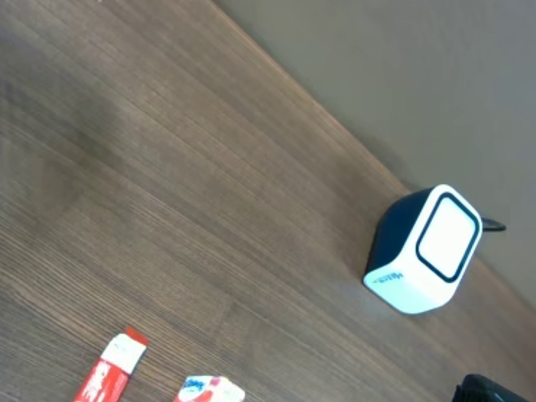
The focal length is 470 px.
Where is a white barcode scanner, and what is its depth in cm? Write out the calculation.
Position in the image: (428, 234)
Edges: (394, 306), (450, 187)
Apparent size = √((450 - 394)² + (306 - 187)²) = 132 px
Actual size ≈ 14.3 cm
Distance from the camera = focal length × actual size / apparent size = 470 × 14.3 / 132 = 50.9 cm
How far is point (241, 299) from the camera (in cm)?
43.4
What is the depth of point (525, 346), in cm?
67.2
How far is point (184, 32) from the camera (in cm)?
48.4
